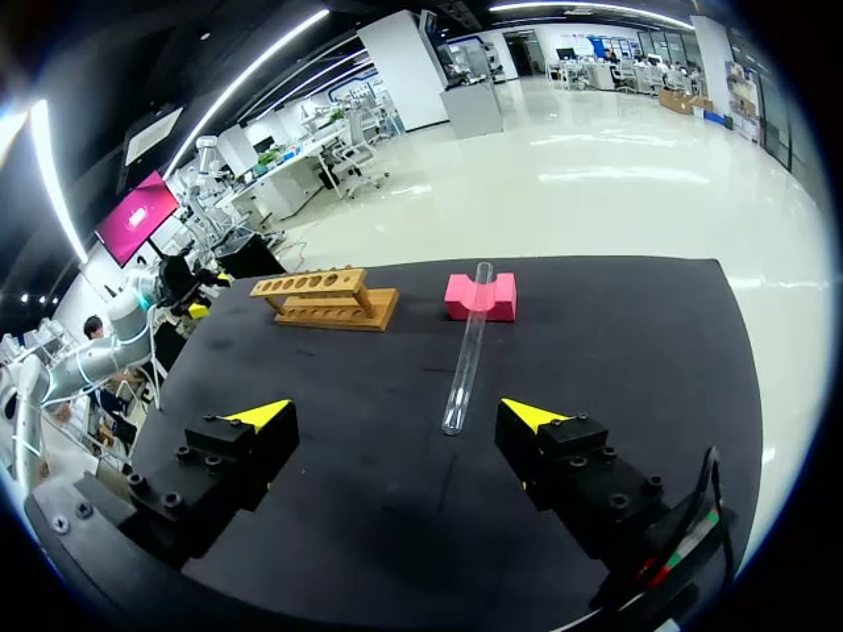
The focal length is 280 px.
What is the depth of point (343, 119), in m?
3.77
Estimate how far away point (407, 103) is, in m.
4.03
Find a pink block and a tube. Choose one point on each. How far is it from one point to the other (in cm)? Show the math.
Pink block: at (493, 299), depth ≈ 30.8 cm
Tube: at (472, 339), depth ≈ 30.0 cm
Offset across the image ≈ 5.1 cm
Depth offset = 30.8 − 30.0 = 0.8 cm
Straight-line distance = √(offset across the image² + depth offset²) = √(5.1² + 0.8²) = 5.2 cm
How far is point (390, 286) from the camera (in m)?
0.43
